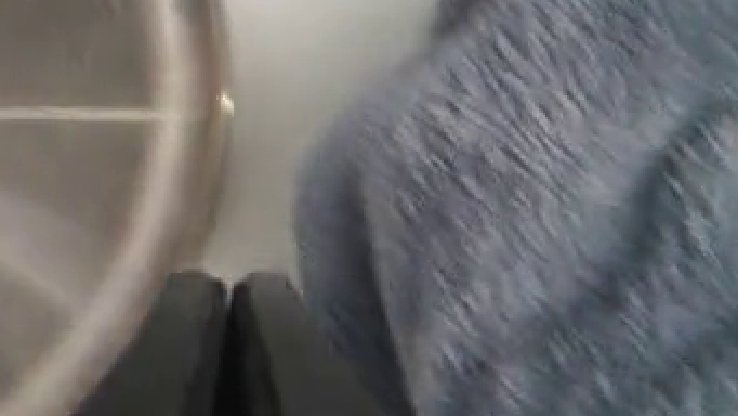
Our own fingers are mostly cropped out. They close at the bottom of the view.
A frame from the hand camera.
> Along the gripper's forward direction, how far do the fingertips have left to the towel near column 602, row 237?
(A) 67 mm
(B) 109 mm
A
> Please report the left/right offset of the towel from the gripper.
(A) right by 68 mm
(B) left by 68 mm
A
